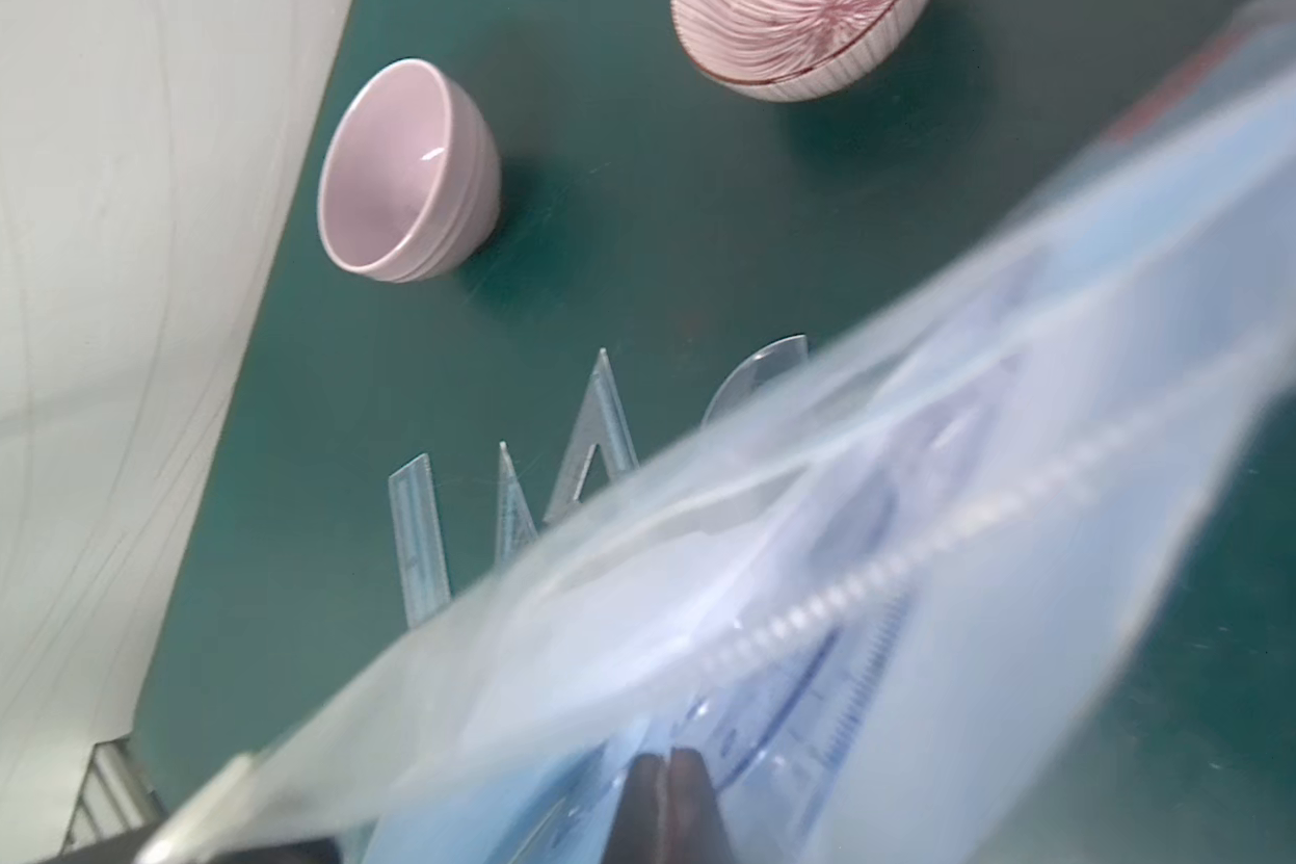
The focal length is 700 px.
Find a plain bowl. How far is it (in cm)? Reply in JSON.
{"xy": [380, 197], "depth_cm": 42.7}
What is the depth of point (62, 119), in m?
0.464
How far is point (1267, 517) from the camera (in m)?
0.207
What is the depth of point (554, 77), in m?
0.422
